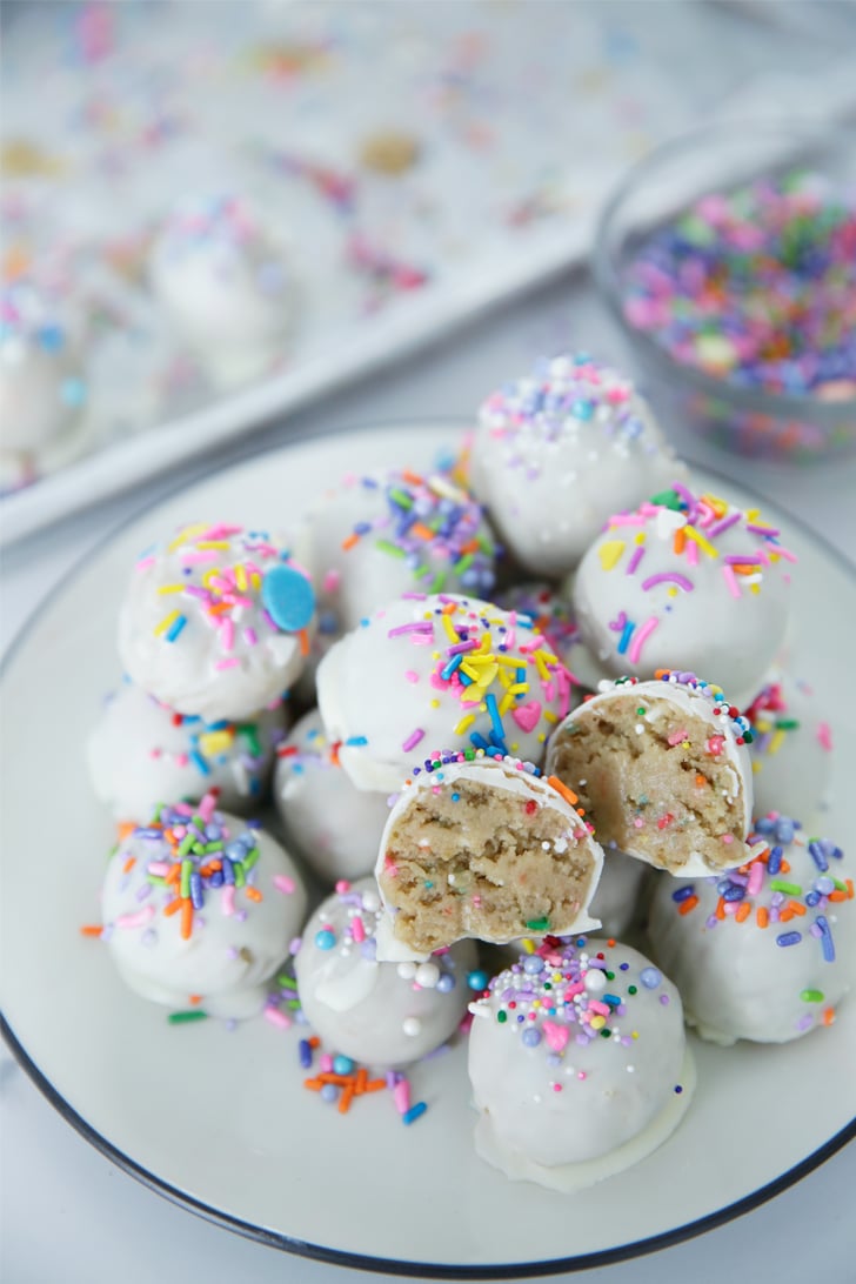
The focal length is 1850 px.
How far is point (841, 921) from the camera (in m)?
0.279
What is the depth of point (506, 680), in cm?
27.5
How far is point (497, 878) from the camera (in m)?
0.263
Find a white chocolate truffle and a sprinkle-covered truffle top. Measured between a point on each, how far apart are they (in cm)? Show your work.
White chocolate truffle: pixel (439, 686), depth ≈ 27.3 cm
Sprinkle-covered truffle top: pixel (570, 998), depth ≈ 26.6 cm
Difference across the image ≈ 4.8 cm
Depth difference = 27.3 - 26.6 = 0.7 cm
Straight-line distance = √(difference across the image² + depth difference²) = √(4.8² + 0.7²) = 4.9 cm
